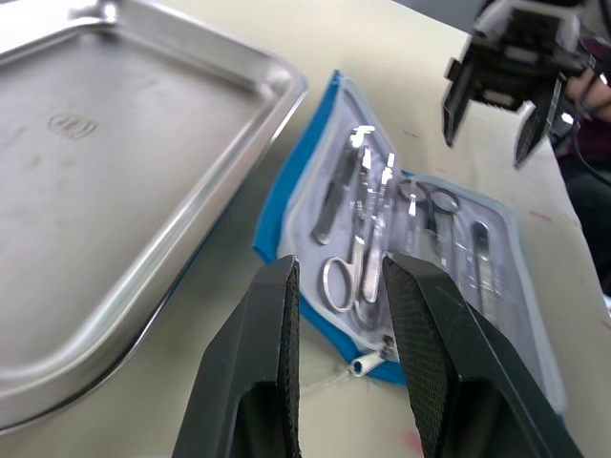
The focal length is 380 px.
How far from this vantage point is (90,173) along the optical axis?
198 millimetres

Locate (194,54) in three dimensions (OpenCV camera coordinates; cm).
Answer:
(-9.0, -13.9, 30.0)

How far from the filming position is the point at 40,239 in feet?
0.539

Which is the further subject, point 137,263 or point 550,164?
point 550,164

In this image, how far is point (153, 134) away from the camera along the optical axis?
0.768ft

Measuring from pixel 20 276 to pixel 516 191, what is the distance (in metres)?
0.346

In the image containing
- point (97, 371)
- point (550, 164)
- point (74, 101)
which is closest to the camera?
point (97, 371)

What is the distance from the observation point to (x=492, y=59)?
247 millimetres

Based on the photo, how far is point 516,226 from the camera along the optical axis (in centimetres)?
27.8

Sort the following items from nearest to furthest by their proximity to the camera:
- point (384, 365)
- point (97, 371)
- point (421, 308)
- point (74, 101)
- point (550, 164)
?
point (421, 308)
point (97, 371)
point (384, 365)
point (74, 101)
point (550, 164)

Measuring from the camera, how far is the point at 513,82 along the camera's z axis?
0.254 meters

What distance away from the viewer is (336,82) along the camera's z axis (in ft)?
0.671

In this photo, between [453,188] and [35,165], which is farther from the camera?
[453,188]

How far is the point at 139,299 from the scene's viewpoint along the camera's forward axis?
13.1cm

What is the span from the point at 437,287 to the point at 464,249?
0.604 ft

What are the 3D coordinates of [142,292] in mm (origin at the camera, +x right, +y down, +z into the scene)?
(-59, 23, 134)

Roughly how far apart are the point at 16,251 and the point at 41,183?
4.3cm

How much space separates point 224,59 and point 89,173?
0.153 meters

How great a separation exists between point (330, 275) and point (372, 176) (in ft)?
0.289

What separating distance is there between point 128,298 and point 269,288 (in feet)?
0.351

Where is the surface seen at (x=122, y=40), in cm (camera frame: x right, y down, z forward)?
(-14.6, -14.9, 29.5)

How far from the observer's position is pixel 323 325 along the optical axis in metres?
0.146

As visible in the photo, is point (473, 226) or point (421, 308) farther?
point (473, 226)
